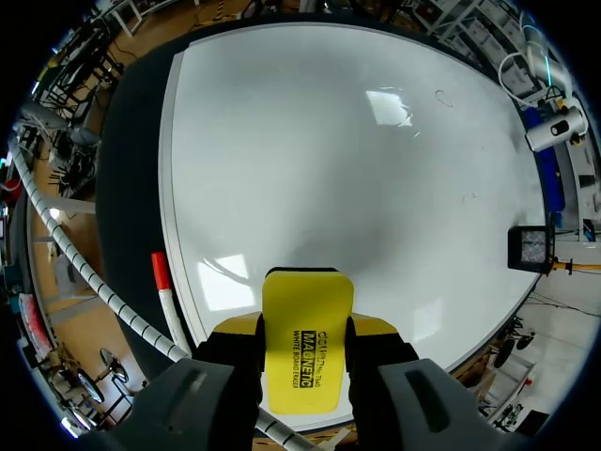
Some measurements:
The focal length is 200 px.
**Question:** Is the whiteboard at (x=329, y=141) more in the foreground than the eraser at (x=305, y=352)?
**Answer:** no

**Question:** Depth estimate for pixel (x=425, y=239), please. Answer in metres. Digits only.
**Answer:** 0.187

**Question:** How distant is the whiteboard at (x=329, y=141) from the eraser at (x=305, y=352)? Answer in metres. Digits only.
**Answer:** 0.175

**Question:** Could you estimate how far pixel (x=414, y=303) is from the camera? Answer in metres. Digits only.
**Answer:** 0.185

